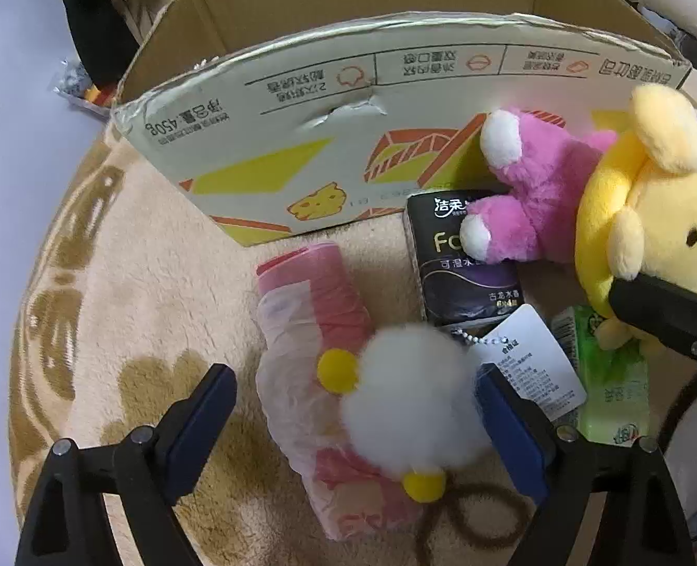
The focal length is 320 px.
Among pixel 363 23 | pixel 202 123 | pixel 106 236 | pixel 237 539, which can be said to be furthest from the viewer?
pixel 106 236

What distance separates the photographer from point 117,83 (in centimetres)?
65.4

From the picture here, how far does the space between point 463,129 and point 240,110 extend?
3.16 inches

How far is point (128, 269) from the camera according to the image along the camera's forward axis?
0.589ft

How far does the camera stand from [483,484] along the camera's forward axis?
0.117 m

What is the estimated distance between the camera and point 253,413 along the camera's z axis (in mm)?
141

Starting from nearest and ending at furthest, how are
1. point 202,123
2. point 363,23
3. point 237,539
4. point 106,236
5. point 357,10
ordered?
point 363,23 < point 202,123 < point 237,539 < point 357,10 < point 106,236

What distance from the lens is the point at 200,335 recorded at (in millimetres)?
160

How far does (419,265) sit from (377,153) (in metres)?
0.052

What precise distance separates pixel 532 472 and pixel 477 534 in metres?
0.086

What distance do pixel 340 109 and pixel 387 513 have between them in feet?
0.498

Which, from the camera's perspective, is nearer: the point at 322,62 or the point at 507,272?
the point at 322,62

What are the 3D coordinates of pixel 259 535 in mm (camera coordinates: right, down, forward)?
(-44, 124, 116)

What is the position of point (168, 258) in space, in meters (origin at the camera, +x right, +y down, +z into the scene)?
(-0.112, -0.015, 0.177)

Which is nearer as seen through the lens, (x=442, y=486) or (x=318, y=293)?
(x=442, y=486)

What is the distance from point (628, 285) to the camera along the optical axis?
71mm

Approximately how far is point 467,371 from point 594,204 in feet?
0.224

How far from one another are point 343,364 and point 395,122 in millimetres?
86

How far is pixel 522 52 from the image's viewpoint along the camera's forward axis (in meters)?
0.069

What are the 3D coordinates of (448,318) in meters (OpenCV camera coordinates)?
(0.041, 0.015, 0.128)

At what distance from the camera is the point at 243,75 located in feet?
0.223

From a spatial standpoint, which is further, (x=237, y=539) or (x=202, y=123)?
(x=237, y=539)

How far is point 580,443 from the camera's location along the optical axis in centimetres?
6.0
